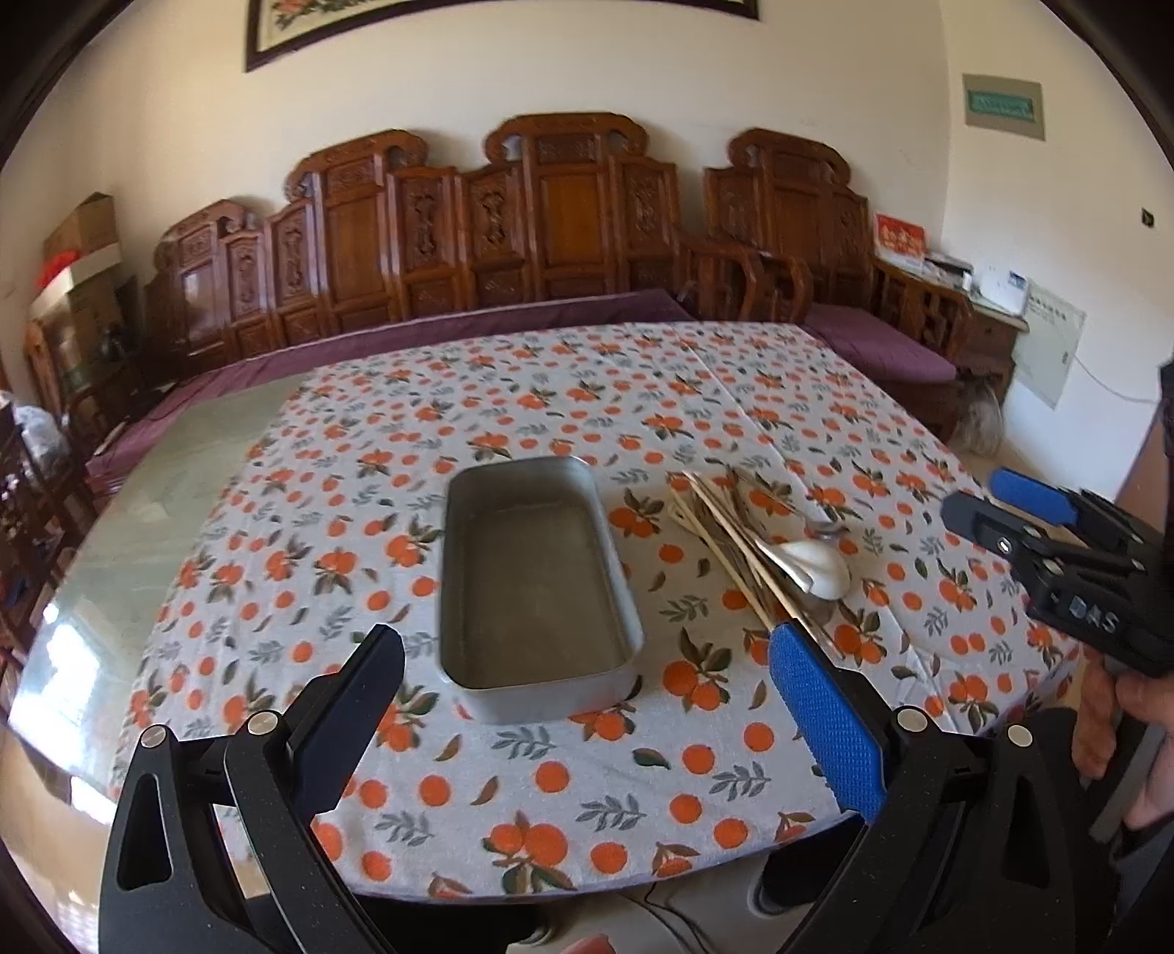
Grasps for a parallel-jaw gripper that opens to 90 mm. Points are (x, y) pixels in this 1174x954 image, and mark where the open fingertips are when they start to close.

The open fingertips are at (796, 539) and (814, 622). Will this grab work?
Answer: Yes

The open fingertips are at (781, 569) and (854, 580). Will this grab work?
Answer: No

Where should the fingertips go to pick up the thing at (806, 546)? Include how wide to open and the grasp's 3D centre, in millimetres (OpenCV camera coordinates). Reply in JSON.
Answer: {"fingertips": [[690, 538], [768, 534]], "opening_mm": 72, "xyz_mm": [124, 32, 376]}

